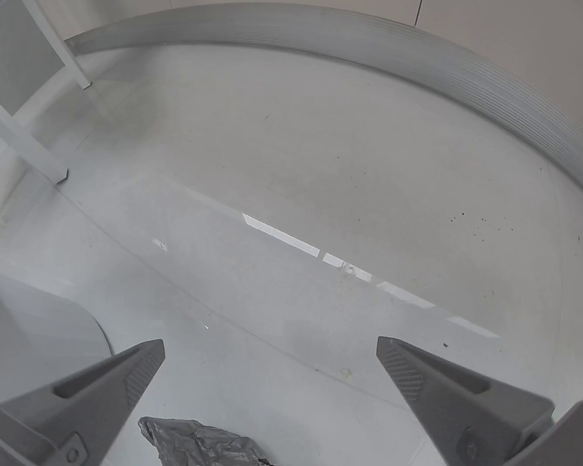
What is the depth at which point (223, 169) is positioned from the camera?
25.5cm

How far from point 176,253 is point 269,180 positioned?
127 mm

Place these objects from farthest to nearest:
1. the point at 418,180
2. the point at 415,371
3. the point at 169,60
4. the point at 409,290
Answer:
the point at 169,60, the point at 418,180, the point at 409,290, the point at 415,371

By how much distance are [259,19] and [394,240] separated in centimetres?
45.5

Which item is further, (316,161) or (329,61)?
(329,61)

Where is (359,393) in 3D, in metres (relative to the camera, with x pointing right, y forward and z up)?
(0.061, 0.169, -0.136)

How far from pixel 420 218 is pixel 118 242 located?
34.0 centimetres

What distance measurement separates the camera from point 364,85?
32.5 centimetres

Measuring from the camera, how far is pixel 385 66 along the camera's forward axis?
33.5 centimetres

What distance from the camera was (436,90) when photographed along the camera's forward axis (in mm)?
326

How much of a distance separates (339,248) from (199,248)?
13.8 centimetres

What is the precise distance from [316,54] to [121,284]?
1.631 ft

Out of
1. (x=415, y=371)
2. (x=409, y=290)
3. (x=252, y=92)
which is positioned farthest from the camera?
(x=252, y=92)

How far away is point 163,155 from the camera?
0.267 meters

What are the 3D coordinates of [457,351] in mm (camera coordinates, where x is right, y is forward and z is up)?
(161, 180, -112)

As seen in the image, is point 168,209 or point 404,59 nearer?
point 168,209

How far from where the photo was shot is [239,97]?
311 mm

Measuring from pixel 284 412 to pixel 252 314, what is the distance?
0.297 feet

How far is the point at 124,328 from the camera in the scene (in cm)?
18.2

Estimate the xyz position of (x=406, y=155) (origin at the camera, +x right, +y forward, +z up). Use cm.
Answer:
(14.7, 26.6, 9.5)

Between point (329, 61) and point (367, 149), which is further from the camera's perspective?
point (329, 61)

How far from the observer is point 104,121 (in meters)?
0.308

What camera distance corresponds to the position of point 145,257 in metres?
0.212
